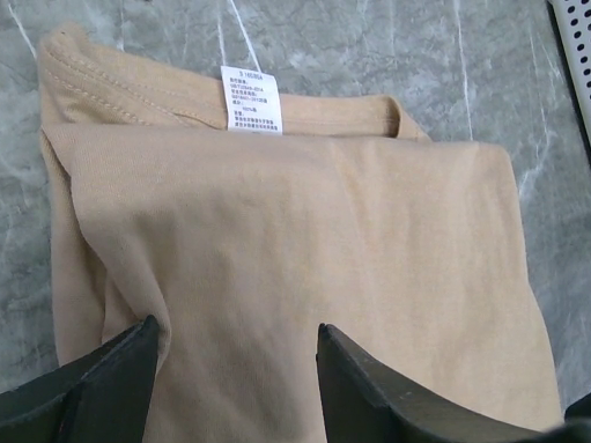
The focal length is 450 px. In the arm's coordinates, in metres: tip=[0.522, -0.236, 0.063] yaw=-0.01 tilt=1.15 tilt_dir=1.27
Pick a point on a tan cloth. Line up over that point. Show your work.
Tan cloth: pixel (372, 229)
Going straight down, the gripper lands at: (225, 333)
Gap right in the image ≈ 0.071 m
Gap up in the image ≈ 0.049 m
Image right, in the arm's axes = (cos(yaw), sin(yaw)) = (cos(-0.01), sin(-0.01)) = (1.000, -0.010)
Image up, in the arm's axes = (-sin(yaw), cos(yaw)) = (0.010, 1.000)
Move = gap right · image right + gap up · image up = 0.071 · (1.000, -0.010) + 0.049 · (0.010, 1.000) = (0.071, 0.048) m
Goal = tip + move = (0.522, -0.236) + (0.071, 0.048) = (0.593, -0.188) m
Distance to move = √(0.071² + 0.048²) = 0.086 m
Lined up before moving (within 0.02 m)? 0.086 ≥ 0.02, so no
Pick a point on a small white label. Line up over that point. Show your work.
Small white label: pixel (251, 90)
Going straight down, the gripper lands at: (225, 333)
Gap right in the image ≈ 0.024 m
Gap up in the image ≈ 0.112 m
Image right, in the arm's axes = (cos(yaw), sin(yaw)) = (cos(-0.01), sin(-0.01)) = (1.000, -0.010)
Image up, in the arm's axes = (-sin(yaw), cos(yaw)) = (0.010, 1.000)
Move = gap right · image right + gap up · image up = 0.024 · (1.000, -0.010) + 0.112 · (0.010, 1.000) = (0.025, 0.112) m
Goal = tip + move = (0.522, -0.236) + (0.025, 0.112) = (0.547, -0.124) m
Distance to move = √(0.025² + 0.112²) = 0.115 m
Lined up before moving (within 0.02 m)? 0.115 ≥ 0.02, so no
